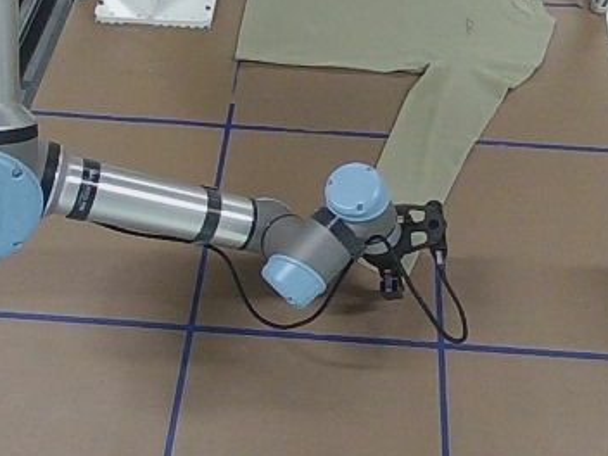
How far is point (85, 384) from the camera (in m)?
0.974
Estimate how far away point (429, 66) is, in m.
1.320
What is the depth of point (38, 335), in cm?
101.3
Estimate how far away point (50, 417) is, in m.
0.945
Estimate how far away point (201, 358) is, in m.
0.996
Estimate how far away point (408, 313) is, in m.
1.037
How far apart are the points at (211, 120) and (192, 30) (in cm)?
25.6
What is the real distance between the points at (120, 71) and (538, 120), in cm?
86.1
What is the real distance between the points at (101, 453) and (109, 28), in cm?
86.9
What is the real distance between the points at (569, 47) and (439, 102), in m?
0.340
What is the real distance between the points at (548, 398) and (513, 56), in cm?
70.4
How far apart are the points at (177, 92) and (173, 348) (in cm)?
52.3
